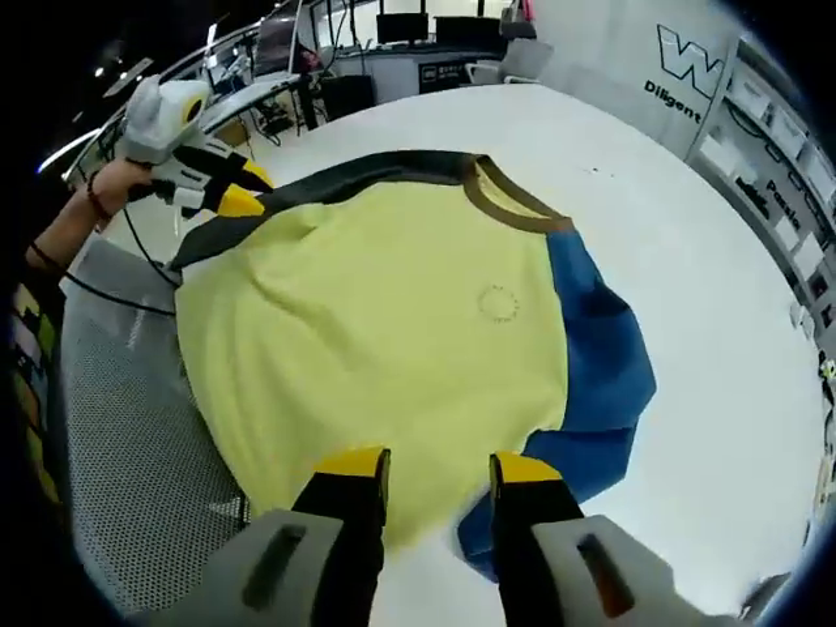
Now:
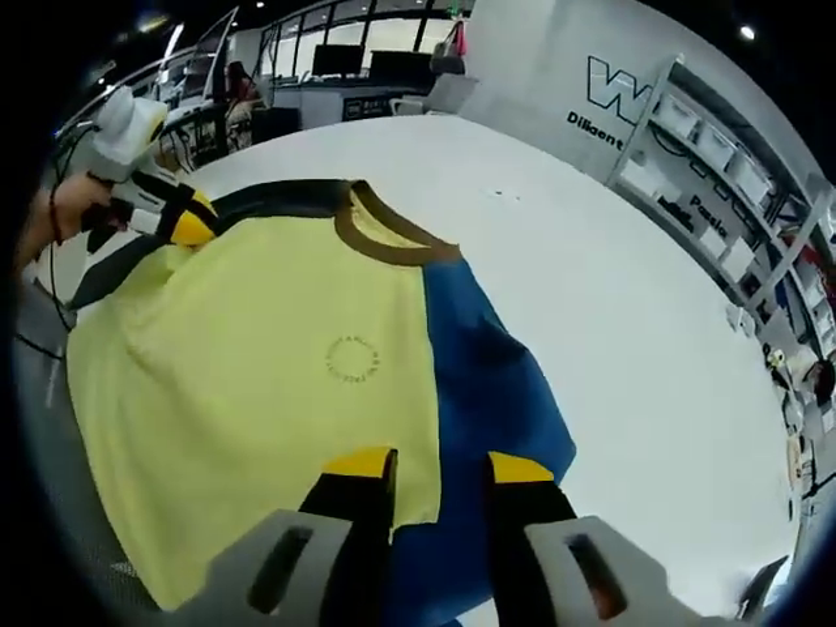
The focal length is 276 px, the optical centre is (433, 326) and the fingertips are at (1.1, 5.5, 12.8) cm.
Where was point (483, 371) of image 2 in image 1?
[599, 319]
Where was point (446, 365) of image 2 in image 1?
[570, 313]
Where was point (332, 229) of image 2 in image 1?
[463, 196]
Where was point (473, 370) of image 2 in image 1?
[591, 317]
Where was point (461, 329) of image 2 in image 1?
[580, 286]
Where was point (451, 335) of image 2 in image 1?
[572, 290]
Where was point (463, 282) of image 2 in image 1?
[577, 249]
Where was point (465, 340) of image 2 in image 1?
[583, 294]
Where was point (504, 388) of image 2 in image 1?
[613, 334]
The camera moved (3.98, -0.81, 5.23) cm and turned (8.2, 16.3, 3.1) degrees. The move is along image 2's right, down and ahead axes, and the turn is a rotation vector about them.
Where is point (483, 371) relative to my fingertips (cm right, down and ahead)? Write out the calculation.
In image 1: (599, 319)
Lens distortion: too large to triangulate
Estimated depth ~ 15.9 cm
Right of the camera = (x - centre x) * depth / focal length = (483 - 433) * 15.9 / 276 = 2.9 cm
Down from the camera = (y - centre y) * depth / focal length = (371 - 326) * 15.9 / 276 = 2.6 cm
From the fingertips = (right, down, depth) - fingertips = (2.9, 2.6, 15.9) - (1.1, 5.5, 12.8) = (1.8, -2.9, 3.1) cm
Between the fingers? no
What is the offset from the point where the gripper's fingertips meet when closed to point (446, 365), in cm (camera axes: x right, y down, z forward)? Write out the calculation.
In image 1: (570, 313)
Lens distortion: too large to triangulate
Estimated depth ~ 17.1 cm
Right of the camera = (x - centre x) * depth / focal length = (446 - 433) * 17.1 / 276 = 0.8 cm
Down from the camera = (y - centre y) * depth / focal length = (365 - 326) * 17.1 / 276 = 2.4 cm
From the fingertips = (right, down, depth) - fingertips = (0.8, 2.4, 17.1) - (1.1, 5.5, 12.8) = (-0.3, -3.1, 4.3) cm
Between the fingers? no
